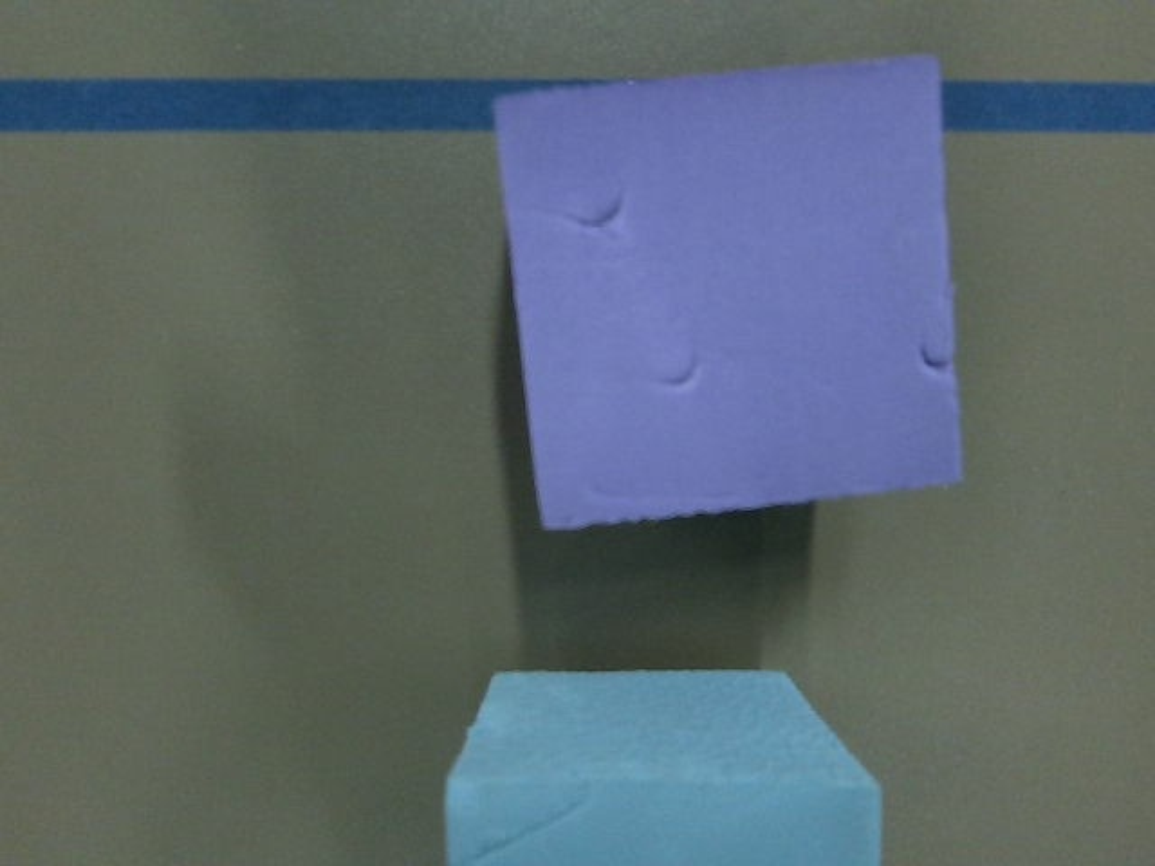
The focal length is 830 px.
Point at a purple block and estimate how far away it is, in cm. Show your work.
Position in the image: (733, 289)
Endpoints: (517, 314), (949, 268)
Apparent size = √((949 − 517)² + (314 − 268)²) = 434 px
Actual size ≈ 6.1 cm
Depth = focal length × actual size / apparent size = 830 × 6.1 / 434 = 11.7 cm
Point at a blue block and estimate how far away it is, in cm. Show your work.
Position in the image: (659, 767)
Endpoints: (452, 768), (865, 768)
Apparent size = 865 − 452 = 413 px
Actual size ≈ 5.6 cm
Depth = focal length × actual size / apparent size = 830 × 5.6 / 413 = 11.3 cm
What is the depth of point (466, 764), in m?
0.116
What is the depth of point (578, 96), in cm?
11.2
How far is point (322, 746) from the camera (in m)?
0.184
